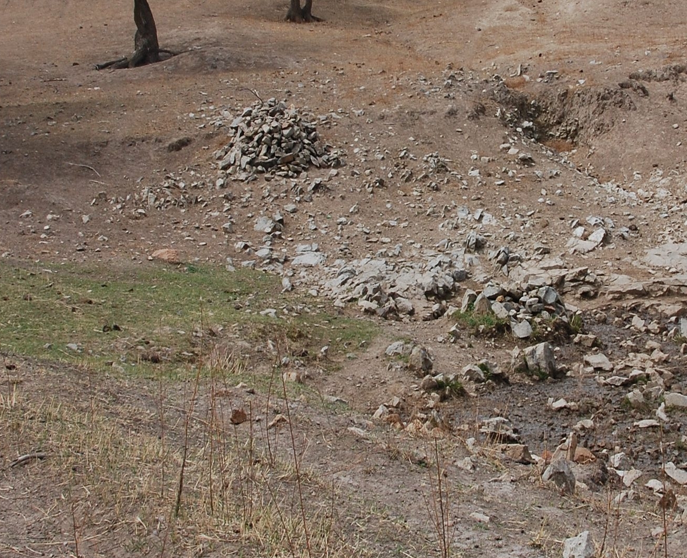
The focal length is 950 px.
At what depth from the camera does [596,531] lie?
6240 mm

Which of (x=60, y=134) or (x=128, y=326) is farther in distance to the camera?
(x=60, y=134)

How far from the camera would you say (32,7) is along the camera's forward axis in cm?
3615

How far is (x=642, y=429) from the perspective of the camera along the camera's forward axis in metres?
8.94

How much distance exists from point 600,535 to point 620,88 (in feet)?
43.9

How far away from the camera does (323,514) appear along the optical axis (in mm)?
5728

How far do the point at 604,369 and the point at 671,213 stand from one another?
4.94 meters

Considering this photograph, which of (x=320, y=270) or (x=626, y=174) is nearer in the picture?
(x=320, y=270)

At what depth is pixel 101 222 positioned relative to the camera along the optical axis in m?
16.0

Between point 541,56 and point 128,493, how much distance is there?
17.6m

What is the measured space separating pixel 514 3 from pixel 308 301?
19864 millimetres

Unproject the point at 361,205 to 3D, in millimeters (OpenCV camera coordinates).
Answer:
(307, -1224, 15418)

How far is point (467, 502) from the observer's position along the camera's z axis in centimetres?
666

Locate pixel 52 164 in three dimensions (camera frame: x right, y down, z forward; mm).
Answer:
(-5299, -2166, 17964)

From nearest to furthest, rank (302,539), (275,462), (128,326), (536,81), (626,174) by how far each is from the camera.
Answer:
(302,539) → (275,462) → (128,326) → (626,174) → (536,81)

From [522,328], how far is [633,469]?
3221 mm

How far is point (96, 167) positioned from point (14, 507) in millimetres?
13267

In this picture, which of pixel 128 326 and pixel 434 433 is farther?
pixel 128 326

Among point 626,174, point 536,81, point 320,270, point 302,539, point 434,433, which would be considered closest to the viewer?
point 302,539

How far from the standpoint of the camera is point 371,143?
55.4 ft

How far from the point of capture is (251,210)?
15.9 meters

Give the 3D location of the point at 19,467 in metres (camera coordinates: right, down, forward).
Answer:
(-1.87, 1.07, 5.93)

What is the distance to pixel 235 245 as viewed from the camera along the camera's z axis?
15.0 meters
